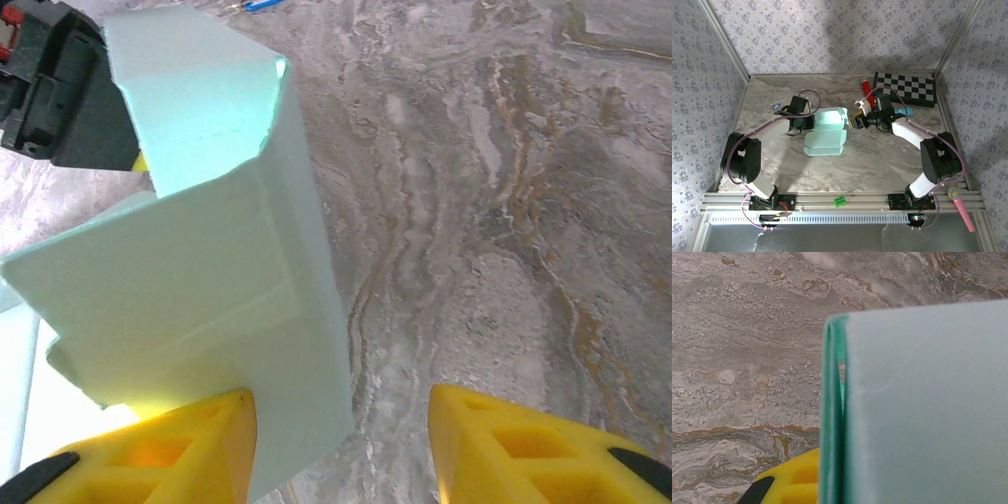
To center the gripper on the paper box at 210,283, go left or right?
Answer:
Left.
